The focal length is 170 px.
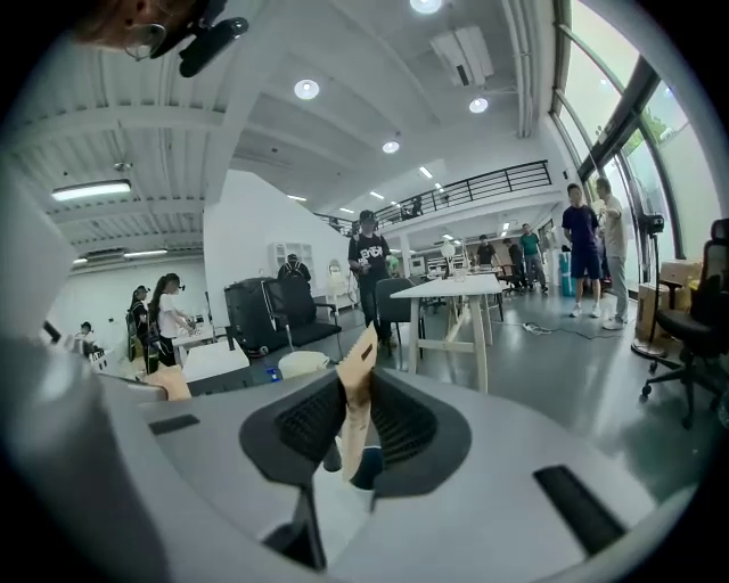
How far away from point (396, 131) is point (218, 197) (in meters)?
5.600

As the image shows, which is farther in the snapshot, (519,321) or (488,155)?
(488,155)

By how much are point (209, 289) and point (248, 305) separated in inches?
30.71

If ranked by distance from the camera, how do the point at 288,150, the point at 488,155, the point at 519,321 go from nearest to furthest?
the point at 519,321 < the point at 488,155 < the point at 288,150

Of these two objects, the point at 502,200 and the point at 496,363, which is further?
the point at 502,200

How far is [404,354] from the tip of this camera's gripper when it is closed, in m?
1.781

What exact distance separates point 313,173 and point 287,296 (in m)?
6.583

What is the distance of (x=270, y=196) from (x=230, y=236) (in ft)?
4.682

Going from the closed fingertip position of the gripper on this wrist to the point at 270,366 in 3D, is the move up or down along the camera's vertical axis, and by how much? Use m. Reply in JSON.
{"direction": "down", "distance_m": 0.841}

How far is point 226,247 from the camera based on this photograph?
231.2 cm

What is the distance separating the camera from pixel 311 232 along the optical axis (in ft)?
13.327

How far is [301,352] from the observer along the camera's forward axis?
1082 millimetres

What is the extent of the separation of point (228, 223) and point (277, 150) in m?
4.177

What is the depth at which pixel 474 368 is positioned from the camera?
1209 millimetres

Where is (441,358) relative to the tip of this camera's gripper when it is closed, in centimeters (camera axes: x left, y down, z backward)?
(-73.9, 62.8, -138.6)

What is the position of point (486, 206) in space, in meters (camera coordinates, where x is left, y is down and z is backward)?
(-3.430, -2.257, -3.968)

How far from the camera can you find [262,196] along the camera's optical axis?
10.074ft

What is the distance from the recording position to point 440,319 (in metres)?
2.700

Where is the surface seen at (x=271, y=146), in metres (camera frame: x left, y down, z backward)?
(3.027, -4.583, -4.246)

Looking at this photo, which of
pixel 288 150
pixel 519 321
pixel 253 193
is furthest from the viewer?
pixel 288 150

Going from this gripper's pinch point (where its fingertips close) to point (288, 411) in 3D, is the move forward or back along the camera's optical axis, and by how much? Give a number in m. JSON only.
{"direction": "back", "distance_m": 0.045}

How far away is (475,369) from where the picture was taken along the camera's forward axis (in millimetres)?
1187

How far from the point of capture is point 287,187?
6308 mm

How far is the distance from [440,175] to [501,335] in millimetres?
5671

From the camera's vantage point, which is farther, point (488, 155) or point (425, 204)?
point (425, 204)

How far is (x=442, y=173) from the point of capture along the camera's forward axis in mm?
4960

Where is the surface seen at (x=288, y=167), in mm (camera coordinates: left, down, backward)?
(2851, -4475, -5386)
